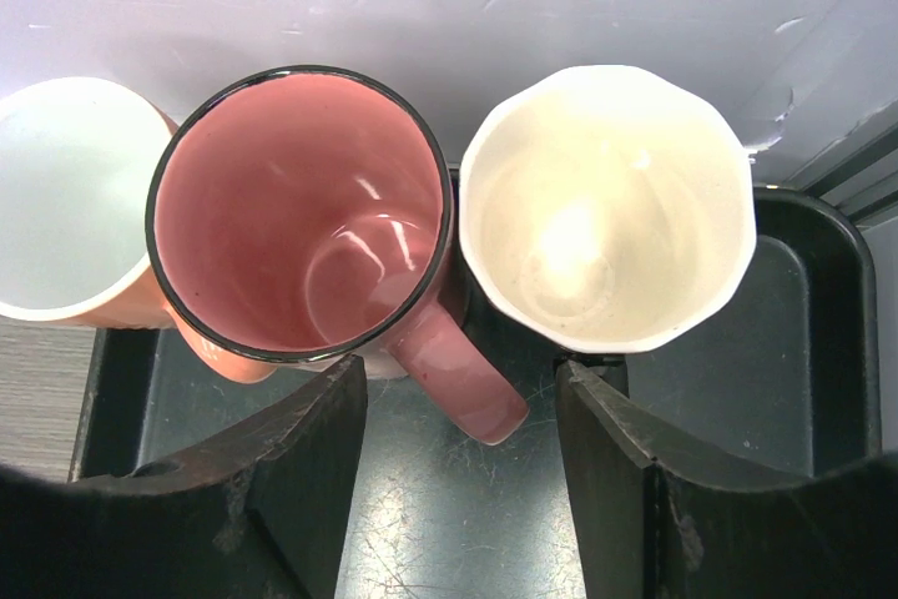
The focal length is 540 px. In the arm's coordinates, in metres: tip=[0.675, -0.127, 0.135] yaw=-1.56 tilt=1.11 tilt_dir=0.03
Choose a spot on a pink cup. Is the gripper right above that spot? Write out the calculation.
Pink cup: pixel (302, 205)
Spot straight below the gripper: (459, 371)
Error right in the picture ≈ -0.064 m
Error up in the picture ≈ 0.071 m
Picture right, in the arm's axes = (cos(yaw), sin(yaw)) = (cos(-1.56), sin(-1.56)) = (0.011, -1.000)
Picture up, in the arm's axes = (-sin(yaw), cos(yaw)) = (1.000, 0.011)
Move = error right × picture right + error up × picture up = -0.064 × (0.011, -1.000) + 0.071 × (1.000, 0.011) = (0.070, 0.065) m
Goal = tip + move = (0.675, -0.127) + (0.070, 0.065) = (0.745, -0.062) m
Length of the move = √(0.070² + 0.065²) = 0.096 m
Lined up (within 0.02 m)? 0.096 ≥ 0.02, so no
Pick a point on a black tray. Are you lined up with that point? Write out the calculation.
Black tray: pixel (761, 381)
Spot straight below the gripper: (459, 371)
Error right in the picture ≈ 0.134 m
Error up in the picture ≈ 0.007 m
Picture right, in the arm's axes = (cos(yaw), sin(yaw)) = (cos(-1.56), sin(-1.56)) = (0.011, -1.000)
Picture up, in the arm's axes = (-sin(yaw), cos(yaw)) = (1.000, 0.011)
Move = error right × picture right + error up × picture up = 0.134 × (0.011, -1.000) + 0.007 × (1.000, 0.011) = (0.008, -0.134) m
Goal = tip + move = (0.675, -0.127) + (0.008, -0.134) = (0.683, -0.261) m
Length of the move = √(0.008² + (-0.134)²) = 0.134 m
Lined up (within 0.02 m)? 0.134 ≥ 0.02, so no
